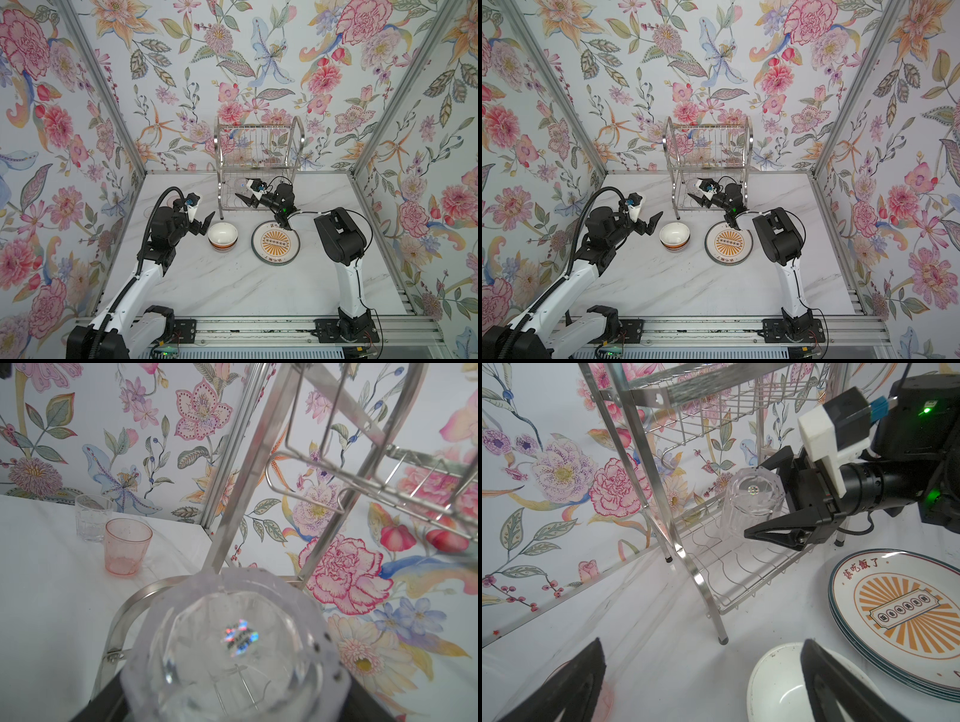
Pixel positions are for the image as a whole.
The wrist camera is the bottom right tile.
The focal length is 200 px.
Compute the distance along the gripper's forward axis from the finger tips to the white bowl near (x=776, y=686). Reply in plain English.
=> Approximately 6.9 cm.
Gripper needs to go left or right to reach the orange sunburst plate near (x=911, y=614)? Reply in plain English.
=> I'd say right.
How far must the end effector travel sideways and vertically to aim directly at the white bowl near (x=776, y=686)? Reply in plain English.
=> Move 8.4 cm to the right and 15.2 cm down to align with the white bowl near (x=776, y=686).
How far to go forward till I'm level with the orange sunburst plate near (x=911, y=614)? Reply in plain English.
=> Close to 14.6 cm.
